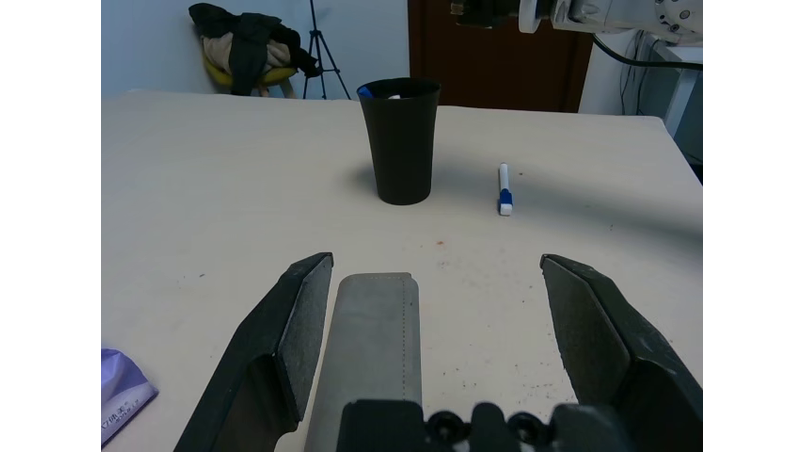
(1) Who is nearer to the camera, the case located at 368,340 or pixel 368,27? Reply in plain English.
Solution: Measured from the camera, the closer of the case located at 368,340 and pixel 368,27 is the case located at 368,340.
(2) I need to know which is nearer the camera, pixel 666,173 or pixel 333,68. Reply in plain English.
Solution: Out of pixel 666,173 and pixel 333,68, closest to the camera is pixel 666,173.
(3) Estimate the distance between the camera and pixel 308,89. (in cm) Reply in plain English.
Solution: The range from the camera to pixel 308,89 is 224.9 centimetres.
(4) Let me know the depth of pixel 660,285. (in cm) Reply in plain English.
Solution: The depth of pixel 660,285 is 27.6 centimetres.
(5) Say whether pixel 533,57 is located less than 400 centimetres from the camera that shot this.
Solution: yep
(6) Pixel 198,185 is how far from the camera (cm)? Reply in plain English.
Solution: Judging by eye, pixel 198,185 is 45.9 centimetres from the camera.
